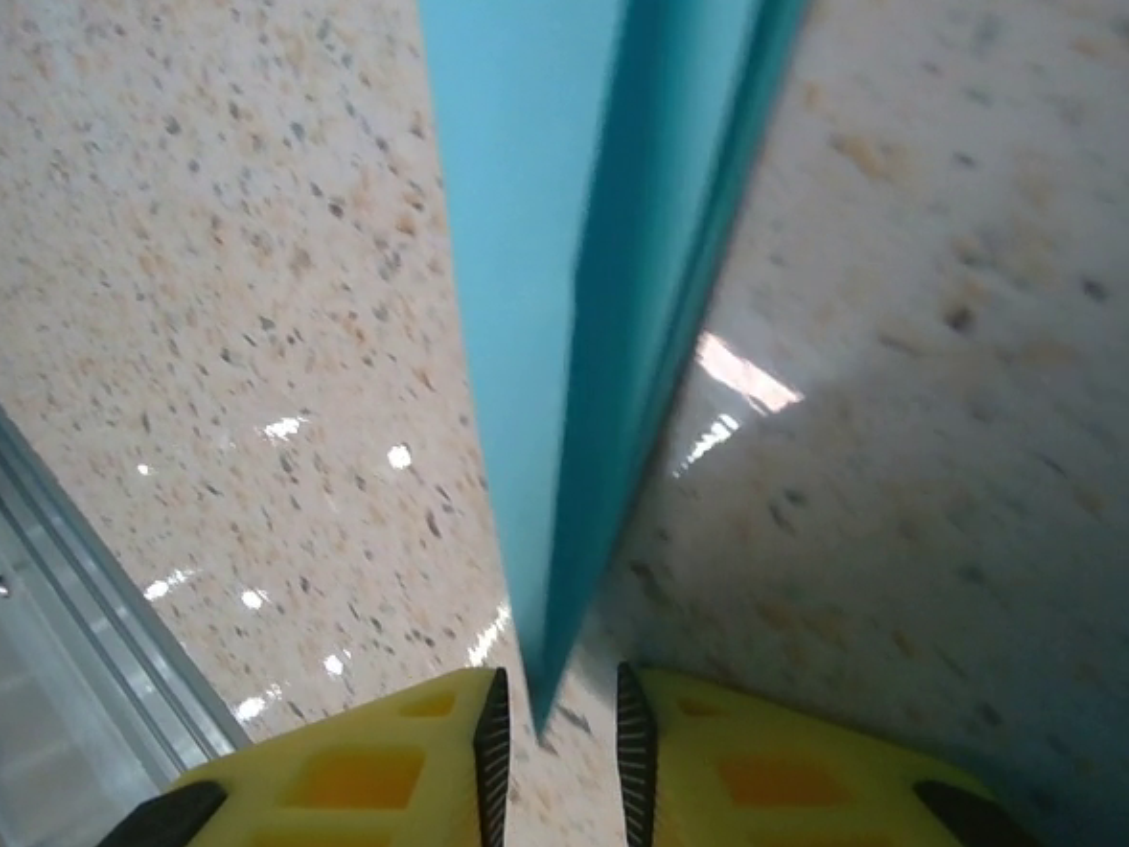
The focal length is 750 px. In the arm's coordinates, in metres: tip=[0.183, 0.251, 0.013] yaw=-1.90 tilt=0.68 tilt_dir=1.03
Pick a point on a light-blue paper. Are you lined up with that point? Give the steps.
Light-blue paper: at (602, 87)
Spot straight below the gripper: (564, 704)
Offset right in the image ≈ 0.002 m
Offset up in the image ≈ 0.071 m
Image right, in the arm's axes = (cos(yaw), sin(yaw)) = (cos(-1.90), sin(-1.90)) = (-0.323, -0.946)
Image up, in the arm's axes = (-sin(yaw), cos(yaw)) = (0.946, -0.323)
Move = offset right · image right + offset up · image up = 0.002 · (-0.323, -0.946) + 0.071 · (0.946, -0.323) = (0.067, -0.025) m
Goal = tip + move = (0.183, 0.251) + (0.067, -0.025) = (0.250, 0.226) m
Distance to move = √(0.067² + (-0.025)²) = 0.072 m
Lined up (within 0.02 m)? 0.072 ≥ 0.02, so no
